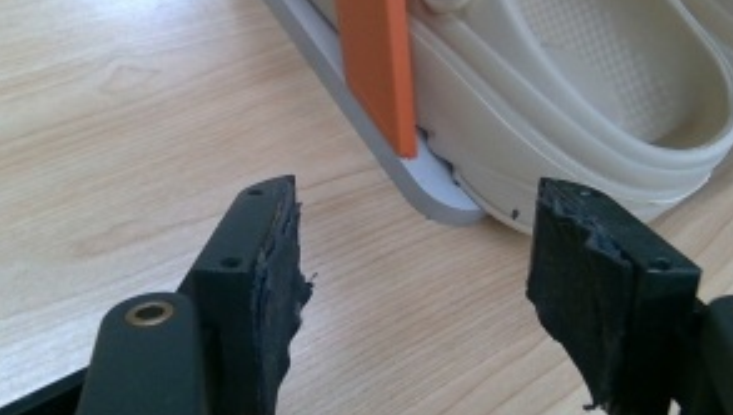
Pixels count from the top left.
| camera range to point (36,136) | 7.1 in. |
| camera-to-point (486,93) distance | 6.6 in. |
| viewer distance to point (361,43) | 7.3 in. |
| point (196,46) depth from viewpoint | 8.4 in. |
| farther object (point (256,283) | point (366,106)) | Point (366,106). |
| point (76,58) camera range | 7.7 in. |
